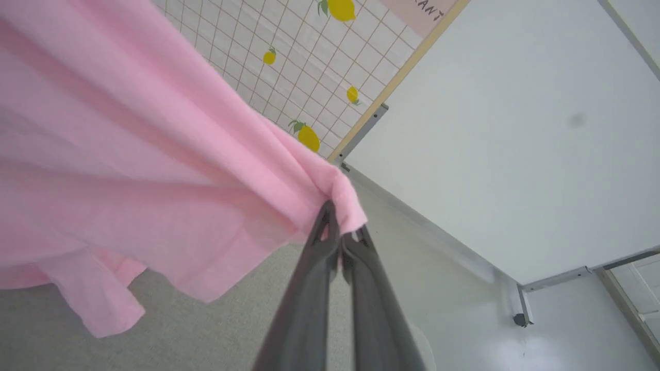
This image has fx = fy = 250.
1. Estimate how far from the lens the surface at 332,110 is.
71.9cm.
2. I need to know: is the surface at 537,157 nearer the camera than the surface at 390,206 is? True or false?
True.
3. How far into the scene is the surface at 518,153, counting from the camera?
82.7cm.
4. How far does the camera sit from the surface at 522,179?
88.4cm.
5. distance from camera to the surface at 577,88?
66.4cm.
